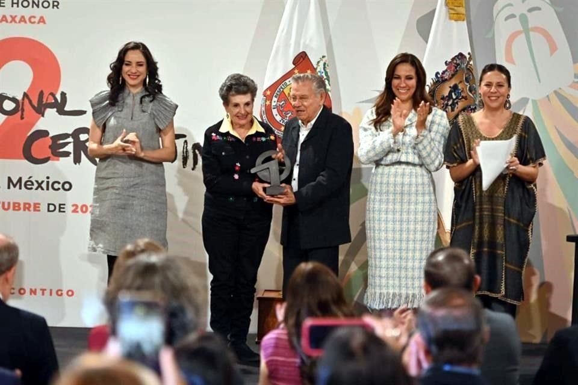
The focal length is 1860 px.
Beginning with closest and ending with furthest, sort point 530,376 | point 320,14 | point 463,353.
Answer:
point 463,353
point 530,376
point 320,14

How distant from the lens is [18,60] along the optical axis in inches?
446

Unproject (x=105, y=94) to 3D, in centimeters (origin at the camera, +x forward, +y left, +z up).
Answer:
(988, 97, 52)

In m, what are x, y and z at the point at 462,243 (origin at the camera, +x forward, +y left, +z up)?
(9.56, -0.89, -0.26)

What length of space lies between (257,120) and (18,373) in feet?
17.6

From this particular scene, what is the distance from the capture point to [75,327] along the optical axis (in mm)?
11414

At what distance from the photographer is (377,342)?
3.19m

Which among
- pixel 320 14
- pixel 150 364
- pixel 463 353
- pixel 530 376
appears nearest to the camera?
pixel 150 364

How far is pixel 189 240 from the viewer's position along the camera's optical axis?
1143 cm

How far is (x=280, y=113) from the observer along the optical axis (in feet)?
35.6

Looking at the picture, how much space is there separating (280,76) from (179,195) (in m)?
1.13

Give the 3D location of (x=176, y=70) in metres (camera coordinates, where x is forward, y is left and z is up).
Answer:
(11.34, 0.69, 0.74)

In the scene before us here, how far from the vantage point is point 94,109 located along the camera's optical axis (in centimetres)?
986

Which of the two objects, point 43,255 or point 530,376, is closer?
point 530,376

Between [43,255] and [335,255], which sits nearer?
[335,255]

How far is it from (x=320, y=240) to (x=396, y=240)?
1.30 ft

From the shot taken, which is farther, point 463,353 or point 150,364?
point 463,353

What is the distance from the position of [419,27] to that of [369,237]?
6.87 feet

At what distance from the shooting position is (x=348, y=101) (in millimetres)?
11289

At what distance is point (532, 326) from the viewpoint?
11.3m

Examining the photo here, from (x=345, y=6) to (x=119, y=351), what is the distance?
329 inches

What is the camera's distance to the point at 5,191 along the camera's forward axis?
11.4 meters

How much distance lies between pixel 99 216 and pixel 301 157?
115 cm
